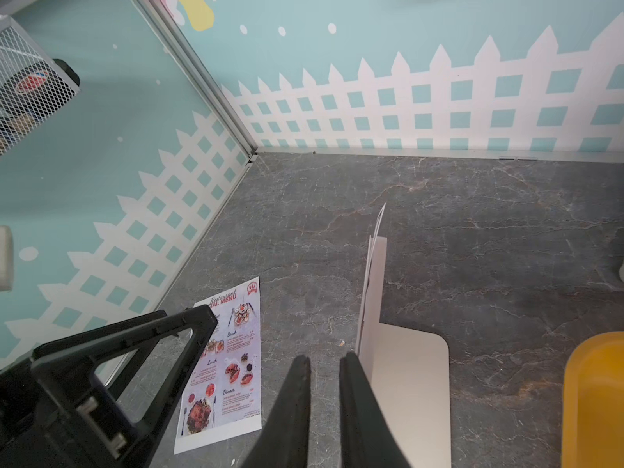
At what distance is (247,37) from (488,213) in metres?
0.515

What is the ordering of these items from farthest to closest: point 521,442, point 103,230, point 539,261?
1. point 103,230
2. point 539,261
3. point 521,442

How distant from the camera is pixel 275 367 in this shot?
384 mm

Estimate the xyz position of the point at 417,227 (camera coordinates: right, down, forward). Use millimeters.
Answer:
(168, -10, 404)

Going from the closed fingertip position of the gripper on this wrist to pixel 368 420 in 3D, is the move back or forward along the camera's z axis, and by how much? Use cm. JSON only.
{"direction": "back", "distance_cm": 3.5}

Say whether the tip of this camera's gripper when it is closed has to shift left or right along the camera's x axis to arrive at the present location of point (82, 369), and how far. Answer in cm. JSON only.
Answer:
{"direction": "left", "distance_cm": 10.5}

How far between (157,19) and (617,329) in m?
0.829

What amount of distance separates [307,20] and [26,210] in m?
0.532

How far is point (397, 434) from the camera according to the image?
0.935 feet

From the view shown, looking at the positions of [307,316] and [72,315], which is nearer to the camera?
[307,316]

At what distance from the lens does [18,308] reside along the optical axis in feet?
1.483

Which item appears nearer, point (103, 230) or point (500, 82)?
point (500, 82)

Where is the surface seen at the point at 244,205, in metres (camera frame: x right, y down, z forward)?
(-0.154, -0.062, 0.609)

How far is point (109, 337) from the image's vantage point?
0.437 feet

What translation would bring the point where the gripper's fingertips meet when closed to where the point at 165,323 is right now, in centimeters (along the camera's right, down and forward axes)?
(-8.8, -0.1, 5.8)

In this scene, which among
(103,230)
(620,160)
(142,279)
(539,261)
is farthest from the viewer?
(142,279)

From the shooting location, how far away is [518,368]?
27.2 centimetres

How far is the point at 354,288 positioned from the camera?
39.5 cm

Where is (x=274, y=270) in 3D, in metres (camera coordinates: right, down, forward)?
(-0.065, 0.061, 0.475)

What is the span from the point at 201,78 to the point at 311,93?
273 mm

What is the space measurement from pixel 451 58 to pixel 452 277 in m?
0.296

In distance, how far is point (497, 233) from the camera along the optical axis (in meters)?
0.351

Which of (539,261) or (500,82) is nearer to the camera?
(539,261)

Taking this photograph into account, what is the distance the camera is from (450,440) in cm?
26.6

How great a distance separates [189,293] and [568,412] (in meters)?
0.552

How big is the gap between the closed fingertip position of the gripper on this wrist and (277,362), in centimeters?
32.1

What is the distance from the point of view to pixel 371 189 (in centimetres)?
48.1
